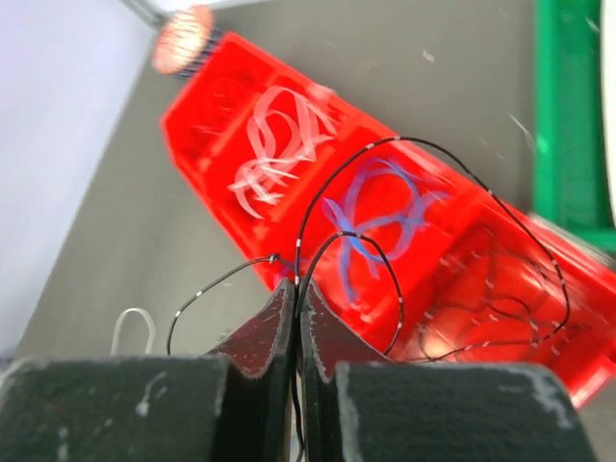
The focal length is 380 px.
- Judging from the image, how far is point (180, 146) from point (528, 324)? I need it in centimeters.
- 43.5 centimeters
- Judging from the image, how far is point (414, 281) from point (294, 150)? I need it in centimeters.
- 21.0 centimeters
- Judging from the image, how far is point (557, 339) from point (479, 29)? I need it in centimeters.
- 30.3 centimeters
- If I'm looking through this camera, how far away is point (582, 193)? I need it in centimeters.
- 28.5 centimeters
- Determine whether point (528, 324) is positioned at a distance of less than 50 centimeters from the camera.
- yes
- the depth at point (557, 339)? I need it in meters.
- 0.266 meters
